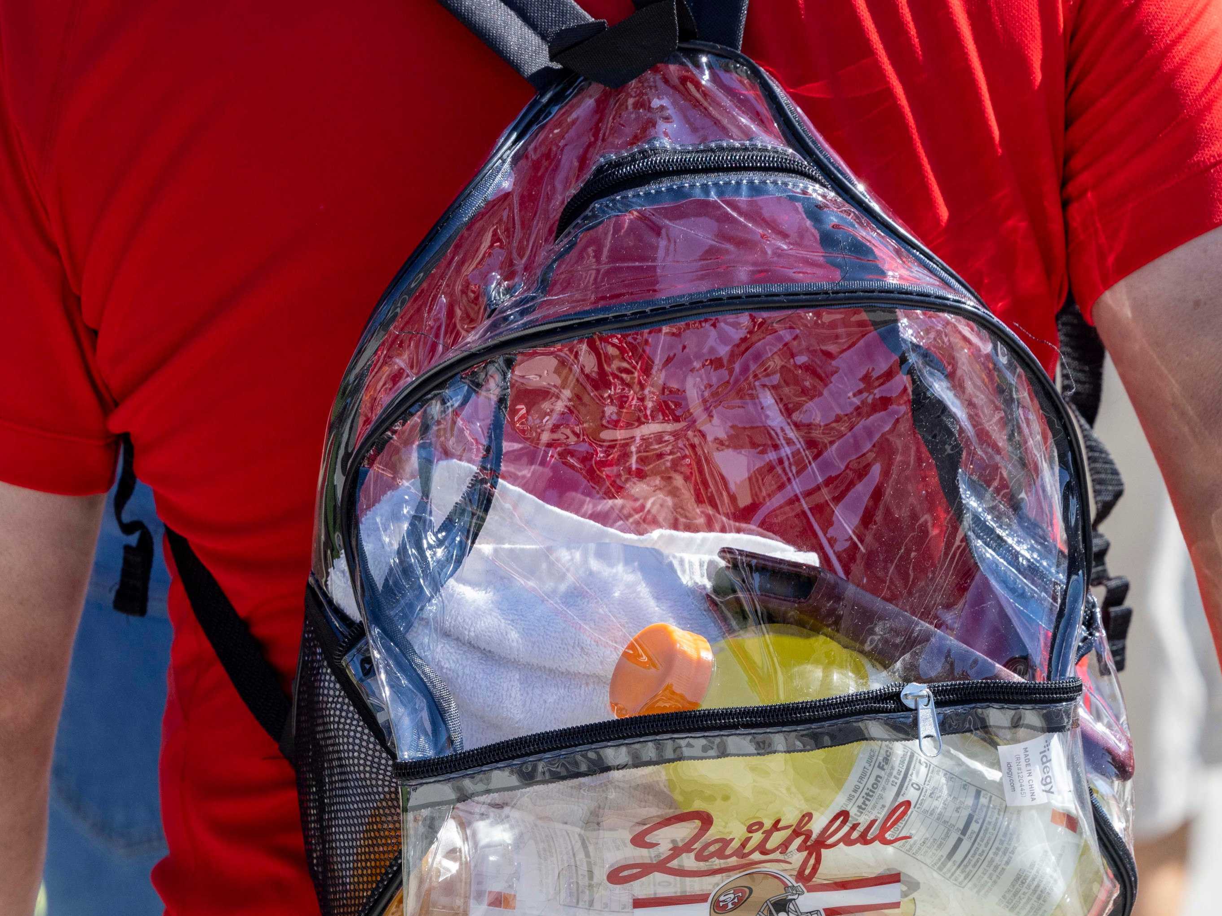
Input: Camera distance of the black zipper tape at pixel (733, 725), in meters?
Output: About 0.984 m
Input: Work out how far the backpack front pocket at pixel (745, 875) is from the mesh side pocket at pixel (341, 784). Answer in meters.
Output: About 0.184 m
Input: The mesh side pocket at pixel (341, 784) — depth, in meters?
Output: About 1.054 m
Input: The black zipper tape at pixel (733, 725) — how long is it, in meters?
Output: About 0.284 m
